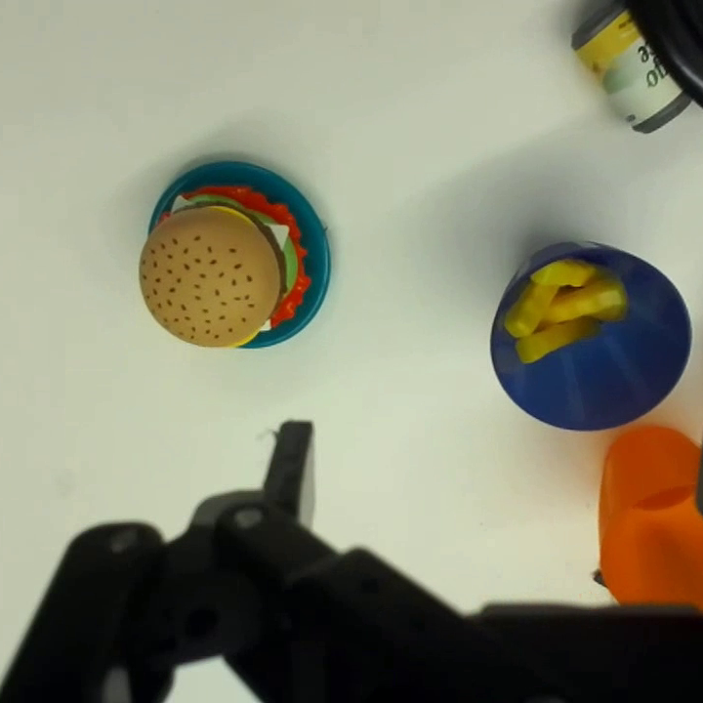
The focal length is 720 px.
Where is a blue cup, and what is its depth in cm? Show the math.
Position in the image: (606, 387)
Edge pixels: (498, 305), (682, 373)
Span in the image = sqrt((682 - 498)^2 + (373 - 305)^2) = 196 px
True span ≈ 8.1 cm
Depth = focal length * true span / span in the image = 720 * 8.1 / 196 = 29.8 cm
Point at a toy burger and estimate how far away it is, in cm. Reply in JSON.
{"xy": [211, 277], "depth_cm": 31.8}
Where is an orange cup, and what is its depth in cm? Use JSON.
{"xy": [656, 548], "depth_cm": 37.8}
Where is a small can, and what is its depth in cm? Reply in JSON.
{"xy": [630, 84], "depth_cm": 30.2}
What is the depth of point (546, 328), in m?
0.338
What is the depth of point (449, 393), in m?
0.393
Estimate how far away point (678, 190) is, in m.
0.338
